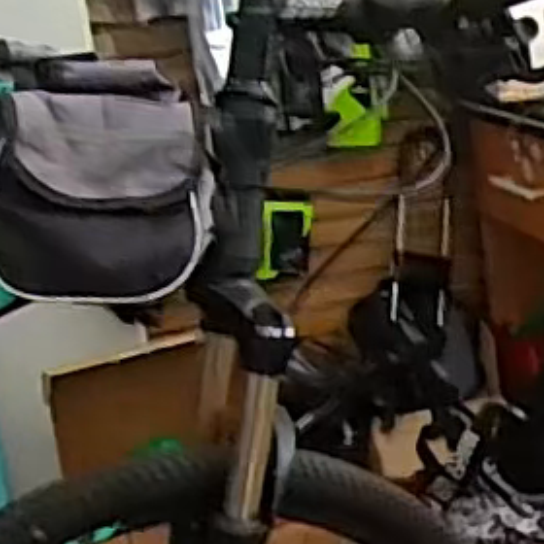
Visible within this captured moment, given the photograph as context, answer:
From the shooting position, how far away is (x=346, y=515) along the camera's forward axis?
3.062 feet

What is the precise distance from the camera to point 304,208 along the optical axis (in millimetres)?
2277

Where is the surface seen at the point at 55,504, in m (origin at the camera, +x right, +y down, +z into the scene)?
(-0.171, 0.183, 0.885)

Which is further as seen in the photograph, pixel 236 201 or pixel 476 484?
pixel 476 484

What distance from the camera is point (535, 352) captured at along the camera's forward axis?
2242mm

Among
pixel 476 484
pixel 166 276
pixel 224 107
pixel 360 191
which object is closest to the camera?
pixel 166 276

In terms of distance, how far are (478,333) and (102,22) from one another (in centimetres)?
97.0

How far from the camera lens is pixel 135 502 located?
2.981ft

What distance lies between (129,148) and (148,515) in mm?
304

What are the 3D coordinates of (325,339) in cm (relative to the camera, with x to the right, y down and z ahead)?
(11.3, 14.1, 235.7)

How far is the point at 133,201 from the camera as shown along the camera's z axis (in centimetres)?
80.3

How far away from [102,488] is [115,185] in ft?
0.82

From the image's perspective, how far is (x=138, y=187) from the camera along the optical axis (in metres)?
0.81

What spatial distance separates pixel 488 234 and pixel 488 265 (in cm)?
6.9

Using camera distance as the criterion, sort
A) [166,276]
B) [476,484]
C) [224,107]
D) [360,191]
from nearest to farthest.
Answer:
[166,276] → [224,107] → [476,484] → [360,191]

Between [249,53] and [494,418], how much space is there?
1379mm

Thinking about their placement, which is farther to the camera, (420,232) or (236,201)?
(420,232)

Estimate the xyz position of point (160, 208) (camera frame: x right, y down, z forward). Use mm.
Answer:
(-78, -44, 802)

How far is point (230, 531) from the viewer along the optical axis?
868mm

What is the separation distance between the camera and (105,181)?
810 mm

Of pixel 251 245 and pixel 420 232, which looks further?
pixel 420 232

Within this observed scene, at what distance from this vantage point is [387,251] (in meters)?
2.29

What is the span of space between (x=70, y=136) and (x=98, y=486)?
279 mm
